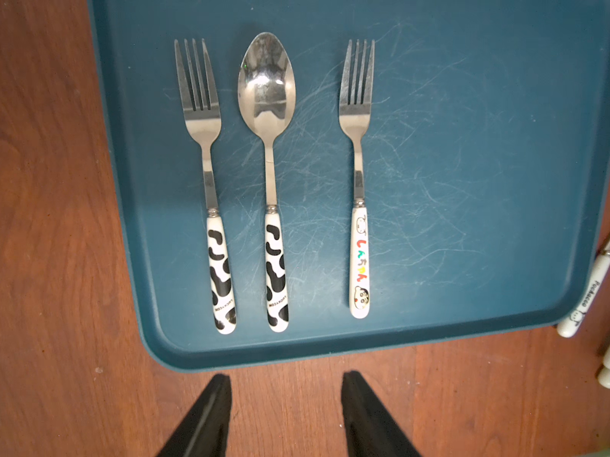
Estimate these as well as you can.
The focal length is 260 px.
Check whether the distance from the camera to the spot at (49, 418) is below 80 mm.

No

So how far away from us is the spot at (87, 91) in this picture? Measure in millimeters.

The depth of the spot at (87, 91) is 156 mm.

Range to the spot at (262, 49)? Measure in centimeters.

The estimated depth of the spot at (262, 49) from the camera is 14.8 cm.

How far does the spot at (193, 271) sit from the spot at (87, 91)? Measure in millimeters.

The actual distance between the spot at (87, 91) and the spot at (193, 271) is close to 128 mm.

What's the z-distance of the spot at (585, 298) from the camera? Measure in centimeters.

The distance between the lens and the spot at (585, 298) is 24.9 cm.

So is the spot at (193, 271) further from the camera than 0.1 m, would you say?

Yes

